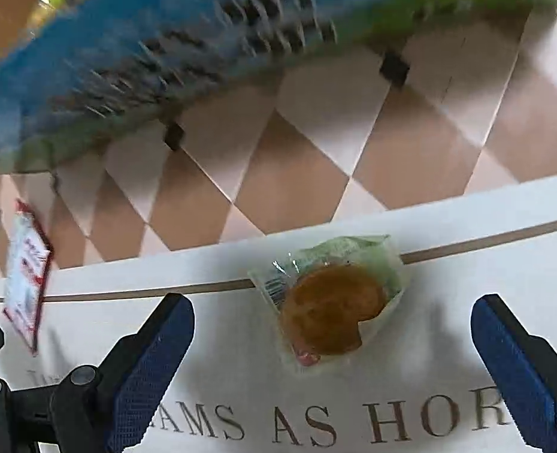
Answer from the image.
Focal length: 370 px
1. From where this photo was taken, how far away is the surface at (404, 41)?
13.2 cm or so.
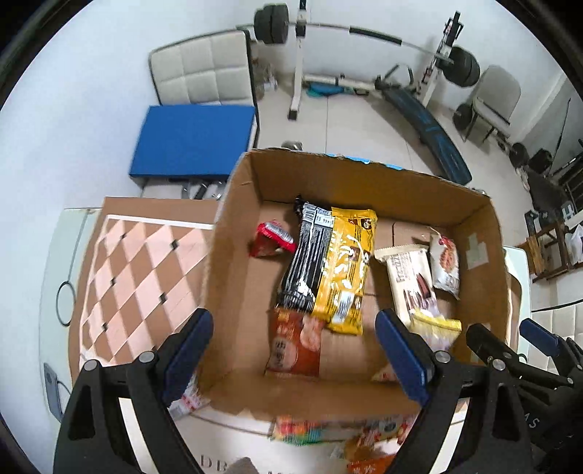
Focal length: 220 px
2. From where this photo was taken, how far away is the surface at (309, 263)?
25.4 cm or so.
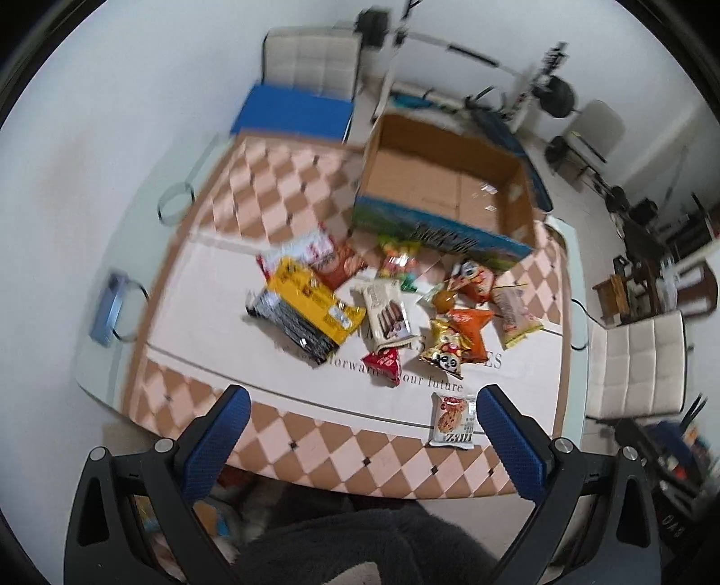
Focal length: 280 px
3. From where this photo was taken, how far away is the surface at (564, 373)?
44.0 cm or so.
